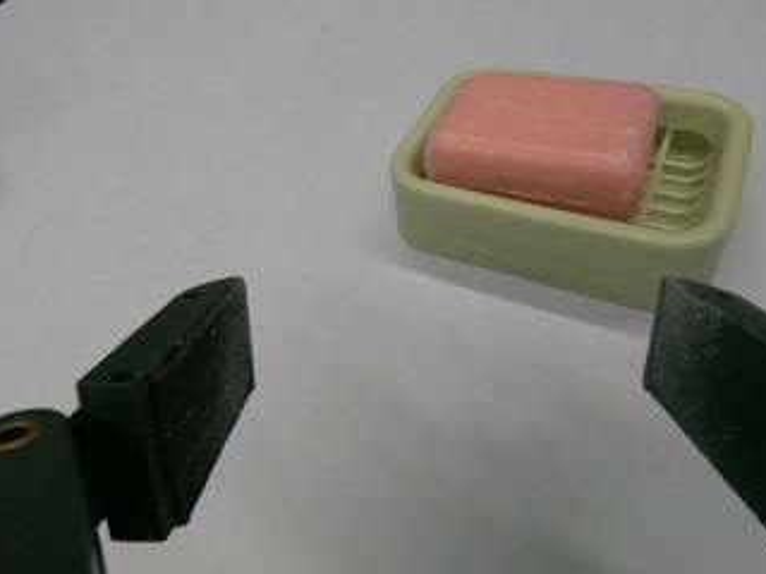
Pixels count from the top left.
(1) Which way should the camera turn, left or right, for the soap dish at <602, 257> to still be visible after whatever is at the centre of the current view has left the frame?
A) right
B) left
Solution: A
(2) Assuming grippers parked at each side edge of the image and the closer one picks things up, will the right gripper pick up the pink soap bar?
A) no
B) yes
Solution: B
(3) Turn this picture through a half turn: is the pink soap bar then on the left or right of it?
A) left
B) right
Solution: A
